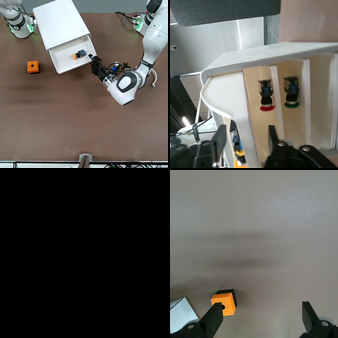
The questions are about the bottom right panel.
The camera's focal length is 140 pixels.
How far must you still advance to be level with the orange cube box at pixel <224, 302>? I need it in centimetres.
32.2 cm.
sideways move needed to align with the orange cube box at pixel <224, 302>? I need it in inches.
6.3 in to the left.
